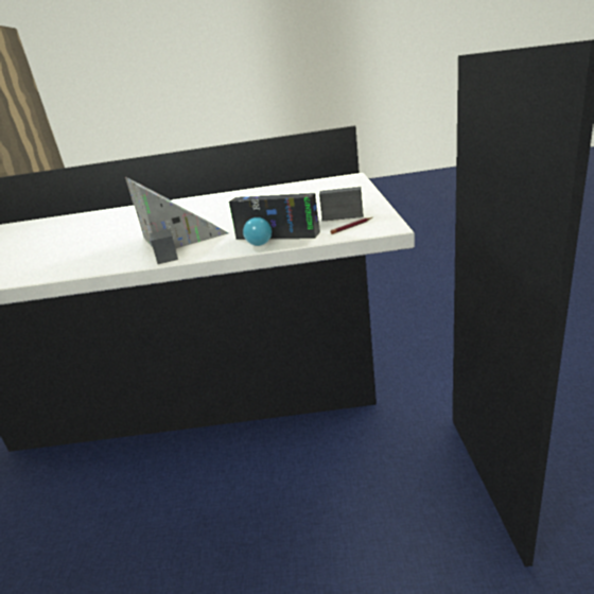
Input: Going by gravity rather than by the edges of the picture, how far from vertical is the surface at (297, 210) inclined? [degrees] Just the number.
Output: 0
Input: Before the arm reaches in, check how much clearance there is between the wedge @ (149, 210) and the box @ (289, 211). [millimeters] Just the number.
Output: 34
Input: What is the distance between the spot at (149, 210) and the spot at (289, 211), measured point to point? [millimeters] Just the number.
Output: 256
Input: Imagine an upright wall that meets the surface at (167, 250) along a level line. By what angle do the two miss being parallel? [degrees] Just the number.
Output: 0
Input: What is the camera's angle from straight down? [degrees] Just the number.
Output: 64
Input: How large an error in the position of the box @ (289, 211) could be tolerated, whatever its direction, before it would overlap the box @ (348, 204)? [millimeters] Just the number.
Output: 68
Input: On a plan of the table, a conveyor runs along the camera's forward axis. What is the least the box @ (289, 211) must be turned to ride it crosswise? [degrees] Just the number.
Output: 19
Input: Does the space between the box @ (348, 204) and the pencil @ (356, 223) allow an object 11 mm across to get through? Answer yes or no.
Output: yes
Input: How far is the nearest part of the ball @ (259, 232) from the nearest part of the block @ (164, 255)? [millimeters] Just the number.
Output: 123
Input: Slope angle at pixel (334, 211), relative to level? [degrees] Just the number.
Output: 90
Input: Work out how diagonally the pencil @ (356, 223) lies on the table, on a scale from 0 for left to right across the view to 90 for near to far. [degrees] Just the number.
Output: 35
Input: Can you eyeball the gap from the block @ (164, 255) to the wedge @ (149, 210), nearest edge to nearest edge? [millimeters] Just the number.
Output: 15
